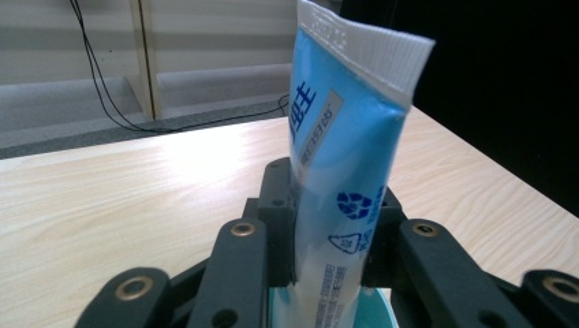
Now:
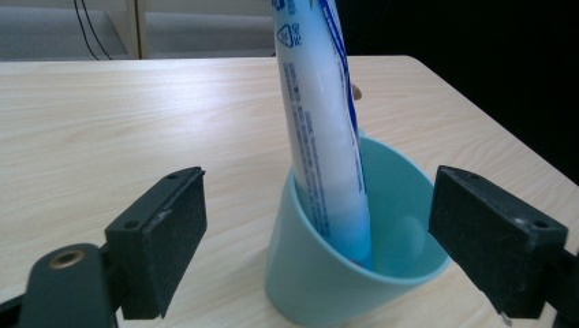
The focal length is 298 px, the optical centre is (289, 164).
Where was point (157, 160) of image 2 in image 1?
[124, 251]
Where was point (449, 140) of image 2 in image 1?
[444, 192]
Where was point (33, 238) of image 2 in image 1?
out of view
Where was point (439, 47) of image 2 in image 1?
[441, 79]
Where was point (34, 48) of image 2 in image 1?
[60, 115]
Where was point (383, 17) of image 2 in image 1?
hidden
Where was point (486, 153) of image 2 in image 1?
[487, 203]
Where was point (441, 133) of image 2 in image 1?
[435, 185]
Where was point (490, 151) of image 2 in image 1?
[492, 199]
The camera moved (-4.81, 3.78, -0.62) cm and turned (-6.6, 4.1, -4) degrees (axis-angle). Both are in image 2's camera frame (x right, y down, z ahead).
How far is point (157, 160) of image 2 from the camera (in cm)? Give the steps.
Match in image 1: (124, 251)
Lens distortion: small
Without the rotation = (124, 251) rotated by (6.6, -4.1, 4) degrees = (95, 205)
Parallax in x = 95 - 157 = -62 px
Pixels from centre = 95 - 289 = -194 px
Depth = (focal length * move right - pixels from centre * move ahead) / parallax = (298 * (-4.81) - (-194) * (-0.62)) / (-62) = (-1433.38 - 120.28) / (-62) = -1553.66 / (-62) = 25.1 cm
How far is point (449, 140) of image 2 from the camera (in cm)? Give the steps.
Match in image 1: (444, 192)
Lens distortion: small
Without the rotation = (444, 192) rotated by (6.6, -4.1, 4) degrees = (416, 167)
Parallax in x = 416 - 449 = -33 px
Pixels from centre = 416 - 289 = 127 px
Depth = (focal length * move right - pixels from centre * move ahead) / parallax = (298 * (-4.81) - 127 * (-0.62)) / (-33) = (-1433.38 - (-78.74)) / (-33) = -1354.64 / (-33) = 41.0 cm
